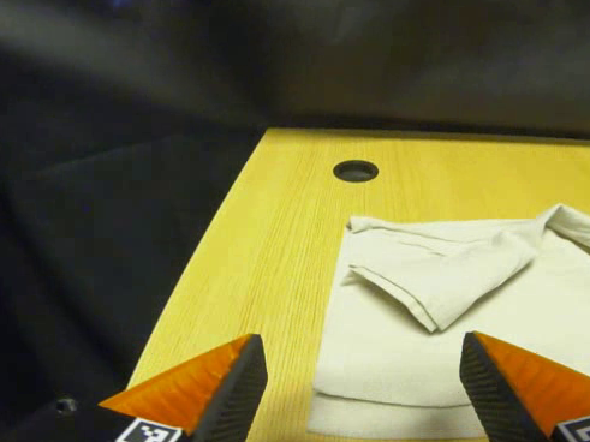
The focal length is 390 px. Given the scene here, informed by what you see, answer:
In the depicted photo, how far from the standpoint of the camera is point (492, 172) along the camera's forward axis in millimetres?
417

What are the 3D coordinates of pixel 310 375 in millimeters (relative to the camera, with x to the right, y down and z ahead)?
(6, 106, 215)

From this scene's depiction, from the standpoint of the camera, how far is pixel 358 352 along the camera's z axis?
222 mm

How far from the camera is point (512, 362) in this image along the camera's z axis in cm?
10.9

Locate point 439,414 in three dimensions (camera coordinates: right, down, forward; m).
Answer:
(0.072, 0.124, 0.176)

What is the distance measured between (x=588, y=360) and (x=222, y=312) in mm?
248

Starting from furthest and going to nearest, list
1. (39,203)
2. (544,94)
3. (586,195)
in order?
(39,203) → (544,94) → (586,195)

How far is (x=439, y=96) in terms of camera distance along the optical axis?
0.463m

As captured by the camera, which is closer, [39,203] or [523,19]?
[523,19]

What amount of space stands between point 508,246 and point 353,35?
0.327 meters

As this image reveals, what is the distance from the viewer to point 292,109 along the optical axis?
1.625 feet

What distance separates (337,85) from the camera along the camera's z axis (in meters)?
0.462

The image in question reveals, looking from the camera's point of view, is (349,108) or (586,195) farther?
(349,108)

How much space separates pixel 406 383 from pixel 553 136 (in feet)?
1.693

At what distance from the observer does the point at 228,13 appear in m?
0.387

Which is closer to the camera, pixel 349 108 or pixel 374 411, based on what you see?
pixel 374 411

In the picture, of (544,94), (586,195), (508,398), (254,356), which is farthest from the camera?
(544,94)

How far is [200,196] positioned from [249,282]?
307mm

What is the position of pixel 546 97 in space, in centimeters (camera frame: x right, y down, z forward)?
(35.8, -19.7, 44.0)

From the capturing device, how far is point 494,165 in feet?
1.414

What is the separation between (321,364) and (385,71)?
1.297ft

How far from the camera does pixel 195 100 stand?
0.478 metres

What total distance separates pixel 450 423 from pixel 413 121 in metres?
0.446
